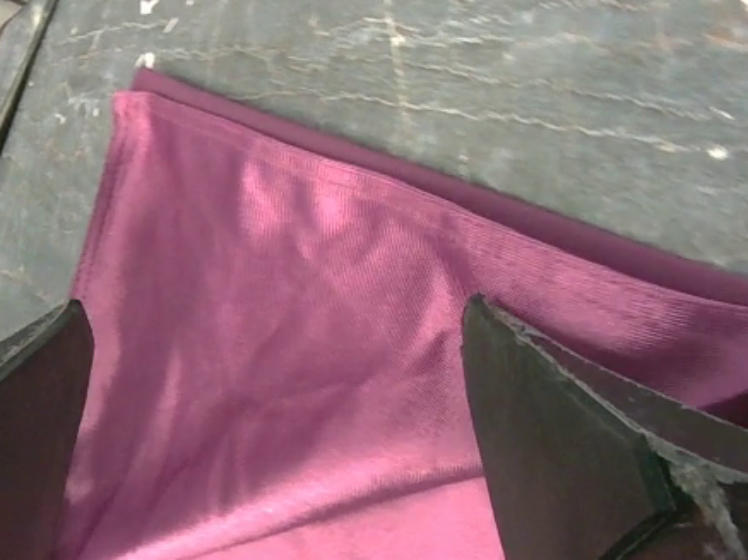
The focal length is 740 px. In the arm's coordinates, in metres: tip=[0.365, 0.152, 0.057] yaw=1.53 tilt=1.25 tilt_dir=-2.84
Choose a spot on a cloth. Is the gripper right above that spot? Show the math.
Cloth: pixel (278, 514)
Spot straight below the gripper: (410, 330)
Gap right in the picture ≈ -0.044 m
Gap up in the picture ≈ -0.047 m
Picture right, in the arm's axes = (cos(yaw), sin(yaw)) = (cos(1.53), sin(1.53)) = (0.041, 0.999)
Picture up, in the arm's axes = (-sin(yaw), cos(yaw)) = (-0.999, 0.041)
Move = gap right · picture right + gap up · picture up = -0.044 · (0.041, 0.999) + (-0.047) · (-0.999, 0.041) = (0.045, -0.046) m
Goal = tip + move = (0.365, 0.152) + (0.045, -0.046) = (0.410, 0.106) m
Distance to move = √(0.045² + (-0.046)²) = 0.064 m
Lined up (within 0.02 m)? 0.064 ≥ 0.02, so no
